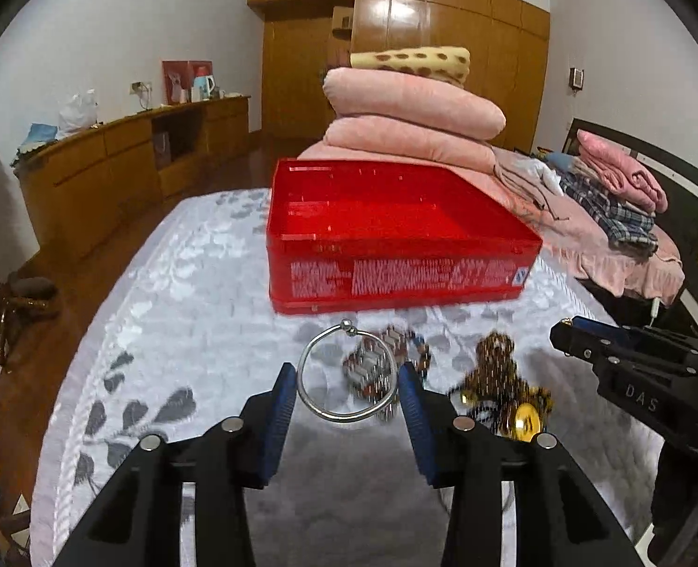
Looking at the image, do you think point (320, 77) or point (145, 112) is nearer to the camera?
point (145, 112)

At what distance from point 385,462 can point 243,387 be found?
0.097 metres

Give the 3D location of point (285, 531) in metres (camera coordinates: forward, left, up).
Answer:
(0.096, 0.030, -0.117)

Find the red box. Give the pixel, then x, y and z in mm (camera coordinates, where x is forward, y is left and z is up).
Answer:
(394, 239), at (191, -31, 30)

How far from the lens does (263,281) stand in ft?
0.819

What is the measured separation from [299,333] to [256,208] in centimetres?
24.0

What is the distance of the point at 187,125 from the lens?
1724 millimetres

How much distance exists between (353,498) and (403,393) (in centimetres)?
6.7

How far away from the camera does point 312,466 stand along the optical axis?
5.03 inches

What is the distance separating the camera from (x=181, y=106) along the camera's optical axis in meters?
1.419

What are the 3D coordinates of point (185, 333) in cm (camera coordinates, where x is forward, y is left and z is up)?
(19.1, 12.4, -3.7)

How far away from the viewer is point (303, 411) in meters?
0.155

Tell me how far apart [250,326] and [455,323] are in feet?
0.537

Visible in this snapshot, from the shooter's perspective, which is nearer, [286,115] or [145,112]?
[145,112]

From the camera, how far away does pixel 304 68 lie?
2.929m

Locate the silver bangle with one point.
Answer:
(343, 375)

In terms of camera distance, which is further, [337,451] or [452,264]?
[452,264]

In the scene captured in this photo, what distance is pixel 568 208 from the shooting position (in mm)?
799

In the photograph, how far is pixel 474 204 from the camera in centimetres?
33.9
